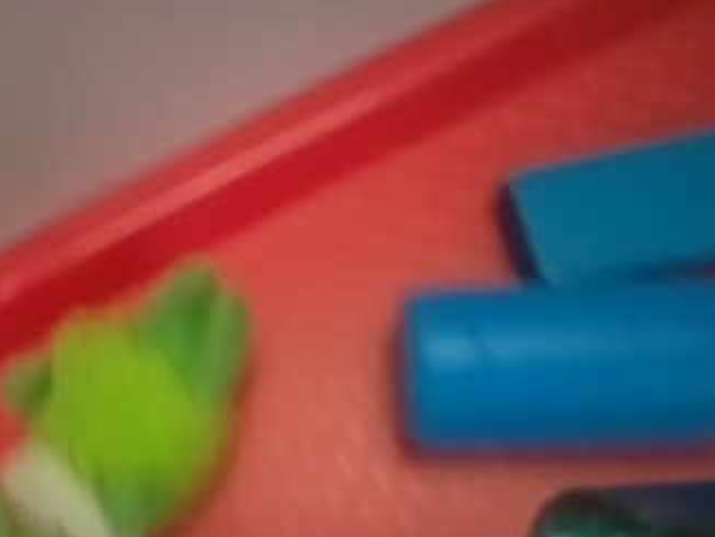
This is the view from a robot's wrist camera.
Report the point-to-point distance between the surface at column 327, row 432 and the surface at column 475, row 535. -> 39 mm.
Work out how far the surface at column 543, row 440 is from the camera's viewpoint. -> 146 mm.
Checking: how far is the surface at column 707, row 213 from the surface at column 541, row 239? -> 37 mm.
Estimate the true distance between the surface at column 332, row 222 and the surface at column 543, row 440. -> 72 mm.
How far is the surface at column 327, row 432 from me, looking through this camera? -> 163 mm.
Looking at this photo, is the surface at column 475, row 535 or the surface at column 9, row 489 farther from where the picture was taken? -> The surface at column 475, row 535.
